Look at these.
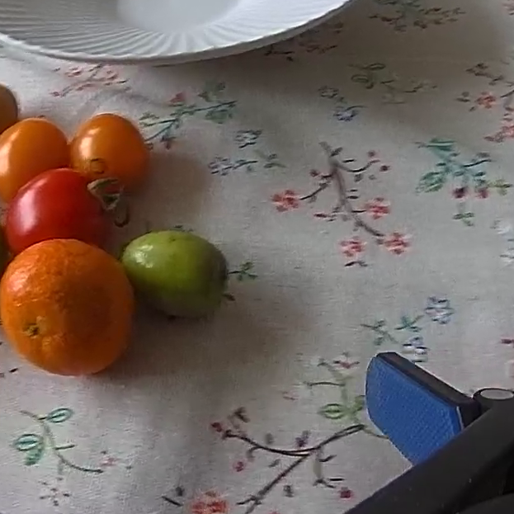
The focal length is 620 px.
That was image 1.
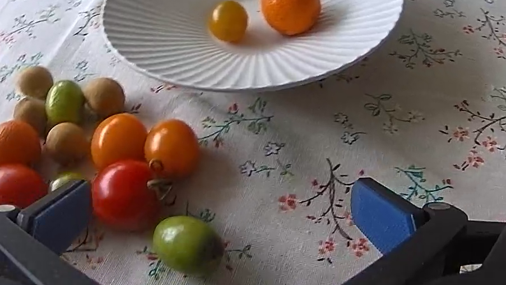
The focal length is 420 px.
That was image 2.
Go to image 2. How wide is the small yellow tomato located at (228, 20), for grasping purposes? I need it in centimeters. ~2.7 centimetres
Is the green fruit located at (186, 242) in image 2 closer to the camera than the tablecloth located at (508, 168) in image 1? yes
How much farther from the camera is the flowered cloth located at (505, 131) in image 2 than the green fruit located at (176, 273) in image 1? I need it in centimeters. 2.8 centimetres
